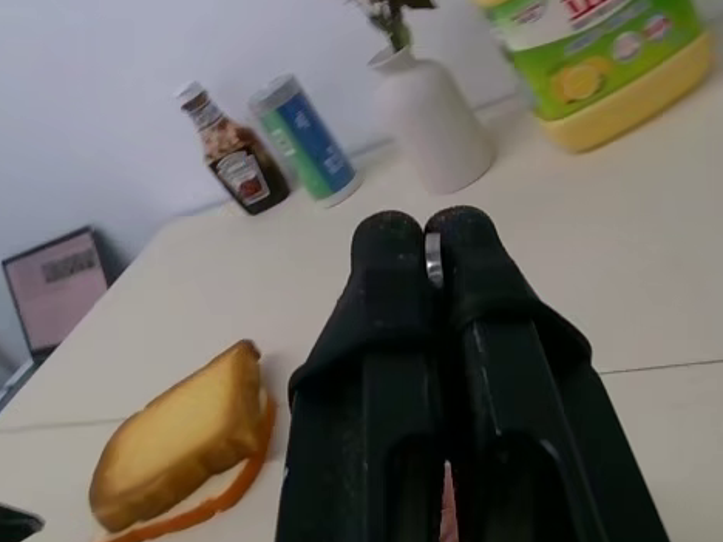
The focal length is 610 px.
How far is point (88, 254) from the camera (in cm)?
106.1
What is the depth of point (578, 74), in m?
0.459
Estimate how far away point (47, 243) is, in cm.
112.2
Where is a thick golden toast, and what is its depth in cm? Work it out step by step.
Pixel: (196, 431)
Edge pixels: (89, 503), (260, 388)
Size in pixels = √((260 - 89)² + (503 - 388)²) = 206 px
Physical size ≈ 13.8 cm
Distance from the camera = focal length · physical size / size in pixels = 610 · 13.8 / 206 = 40.9 cm
